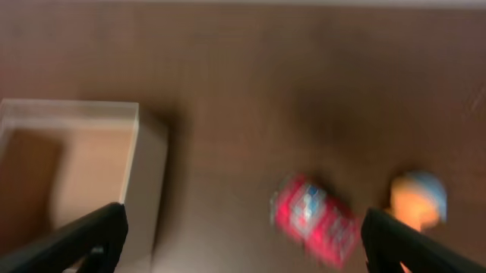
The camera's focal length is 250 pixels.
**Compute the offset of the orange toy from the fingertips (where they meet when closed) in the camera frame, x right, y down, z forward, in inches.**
(8.2, 1.6, 7.5)

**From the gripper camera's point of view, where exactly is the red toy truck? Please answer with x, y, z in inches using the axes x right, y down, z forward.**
(3.4, 3.8, 11.0)

